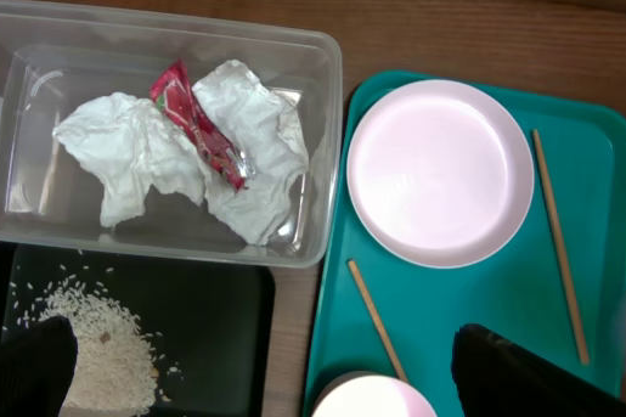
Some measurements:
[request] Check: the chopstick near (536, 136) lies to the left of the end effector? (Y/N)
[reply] N
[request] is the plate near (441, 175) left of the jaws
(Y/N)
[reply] N
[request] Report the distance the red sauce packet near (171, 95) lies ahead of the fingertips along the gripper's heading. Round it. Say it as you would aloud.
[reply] thirty centimetres
